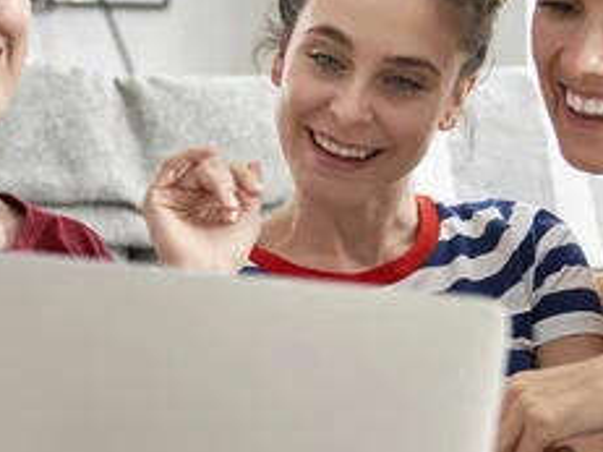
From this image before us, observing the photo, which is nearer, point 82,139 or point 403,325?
point 403,325

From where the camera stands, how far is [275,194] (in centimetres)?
252

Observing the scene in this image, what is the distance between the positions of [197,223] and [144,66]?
340 cm

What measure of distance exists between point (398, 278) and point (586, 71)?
0.31 metres

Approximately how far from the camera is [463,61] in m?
1.70

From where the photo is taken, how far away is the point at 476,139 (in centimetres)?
268

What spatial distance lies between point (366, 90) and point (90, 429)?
0.90m

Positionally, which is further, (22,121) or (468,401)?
(22,121)

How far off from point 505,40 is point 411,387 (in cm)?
390

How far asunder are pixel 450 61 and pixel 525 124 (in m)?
1.07

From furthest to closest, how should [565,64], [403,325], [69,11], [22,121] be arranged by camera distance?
[69,11] → [22,121] → [565,64] → [403,325]

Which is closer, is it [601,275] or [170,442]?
[170,442]

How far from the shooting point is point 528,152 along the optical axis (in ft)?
8.81

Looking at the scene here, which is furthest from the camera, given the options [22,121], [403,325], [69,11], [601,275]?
[69,11]

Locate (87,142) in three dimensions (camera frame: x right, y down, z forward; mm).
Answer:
(-333, -130, 2461)

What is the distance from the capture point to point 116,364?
2.48 ft

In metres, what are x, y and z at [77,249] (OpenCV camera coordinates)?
(-0.21, 0.02, 1.48)

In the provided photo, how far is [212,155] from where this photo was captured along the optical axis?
58.2 inches

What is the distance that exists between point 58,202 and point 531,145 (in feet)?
2.66

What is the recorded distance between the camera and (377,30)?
1.63 m

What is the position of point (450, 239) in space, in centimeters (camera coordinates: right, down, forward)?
(15, 1, 166)

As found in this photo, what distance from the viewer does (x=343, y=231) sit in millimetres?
1683

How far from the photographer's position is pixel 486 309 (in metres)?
0.74
